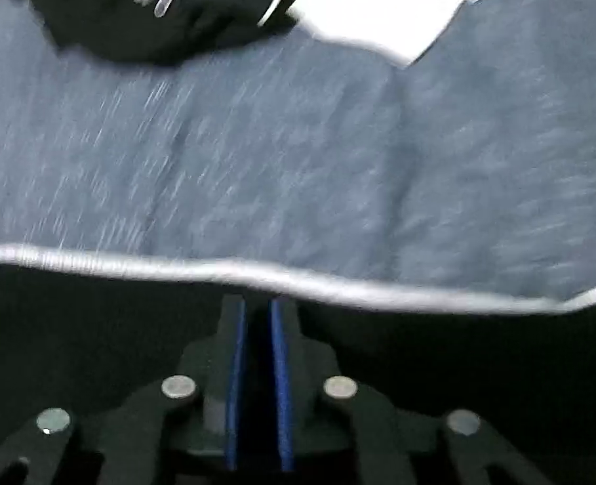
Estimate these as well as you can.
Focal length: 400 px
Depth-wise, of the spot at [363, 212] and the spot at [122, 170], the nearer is the spot at [363, 212].
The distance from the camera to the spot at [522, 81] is 17.8 cm.
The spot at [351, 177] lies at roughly 17.3 cm from the camera.
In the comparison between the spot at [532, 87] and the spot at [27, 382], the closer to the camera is the spot at [27, 382].
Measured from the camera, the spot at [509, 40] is 19.1 cm away.
